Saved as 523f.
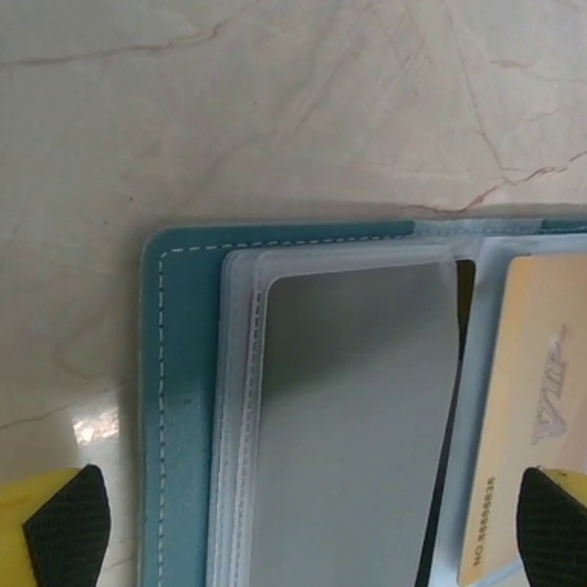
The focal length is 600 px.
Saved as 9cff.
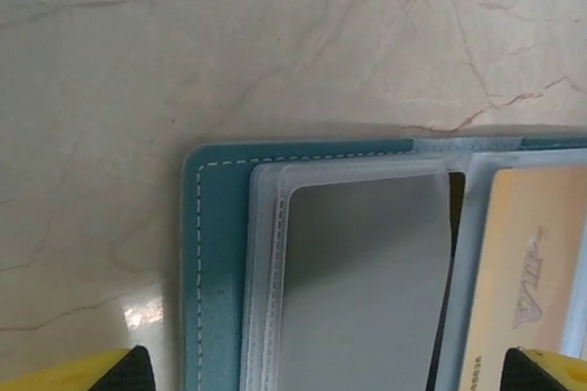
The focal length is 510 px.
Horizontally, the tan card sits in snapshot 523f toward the right.
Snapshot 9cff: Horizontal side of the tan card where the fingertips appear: left
